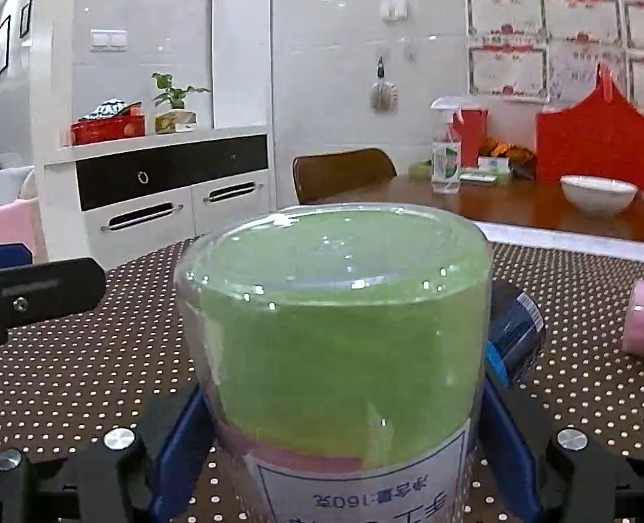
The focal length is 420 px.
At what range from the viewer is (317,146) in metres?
1.636

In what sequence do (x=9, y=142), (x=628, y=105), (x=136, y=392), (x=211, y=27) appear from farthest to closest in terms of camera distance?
(x=9, y=142) → (x=211, y=27) → (x=628, y=105) → (x=136, y=392)

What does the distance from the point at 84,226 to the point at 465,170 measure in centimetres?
111.6

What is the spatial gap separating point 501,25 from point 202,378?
144.1 cm

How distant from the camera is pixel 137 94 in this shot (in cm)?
147.9

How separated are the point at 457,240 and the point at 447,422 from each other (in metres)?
0.040

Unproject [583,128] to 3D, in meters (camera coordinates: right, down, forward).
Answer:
(0.711, -0.363, 0.937)

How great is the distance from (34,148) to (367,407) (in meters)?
1.783

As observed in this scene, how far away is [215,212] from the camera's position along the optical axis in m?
1.543

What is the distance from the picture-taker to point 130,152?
1176mm

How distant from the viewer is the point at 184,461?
0.278 ft

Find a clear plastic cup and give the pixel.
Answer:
(338, 342)

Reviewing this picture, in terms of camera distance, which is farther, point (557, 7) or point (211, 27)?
point (211, 27)

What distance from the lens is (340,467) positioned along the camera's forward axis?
0.077 m

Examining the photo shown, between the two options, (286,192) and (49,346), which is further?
(286,192)

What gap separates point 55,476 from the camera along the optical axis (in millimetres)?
71

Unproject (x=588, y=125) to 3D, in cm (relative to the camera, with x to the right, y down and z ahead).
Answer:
(72.0, -37.0, 92.3)

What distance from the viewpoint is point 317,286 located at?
0.237 ft
